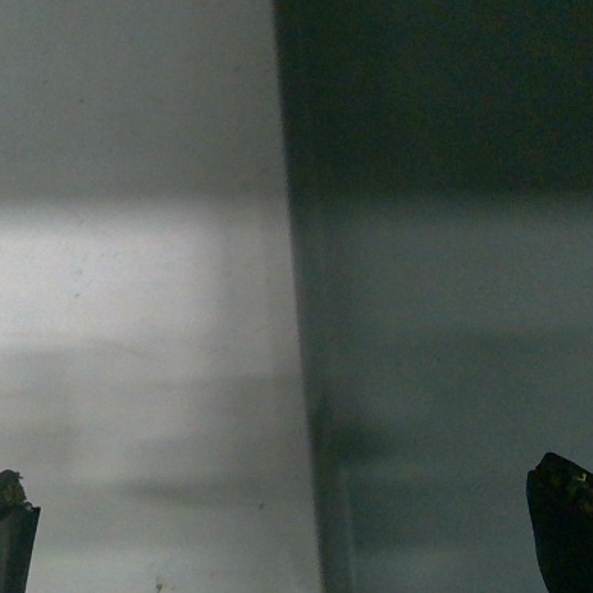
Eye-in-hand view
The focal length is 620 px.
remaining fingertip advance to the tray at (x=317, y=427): 3.8 cm.
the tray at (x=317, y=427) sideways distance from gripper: 1.3 cm to the right.
